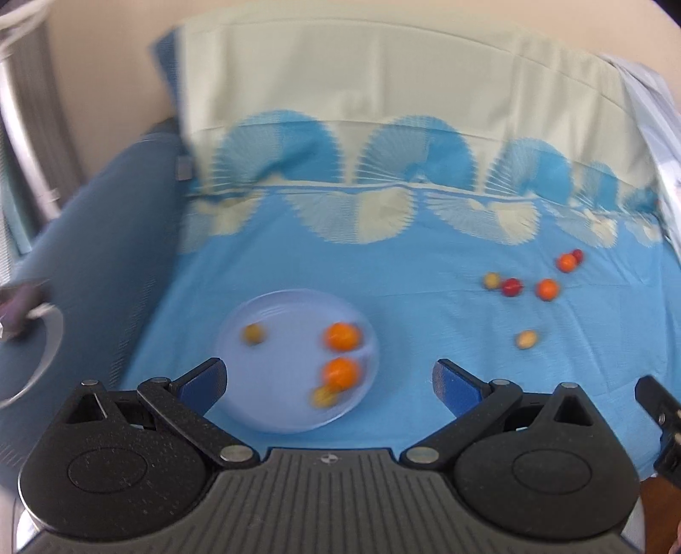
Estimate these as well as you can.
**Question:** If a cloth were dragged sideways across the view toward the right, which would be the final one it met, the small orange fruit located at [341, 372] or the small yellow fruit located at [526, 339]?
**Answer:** the small yellow fruit

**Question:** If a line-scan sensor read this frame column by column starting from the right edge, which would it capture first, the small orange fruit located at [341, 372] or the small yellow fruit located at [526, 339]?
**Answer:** the small yellow fruit

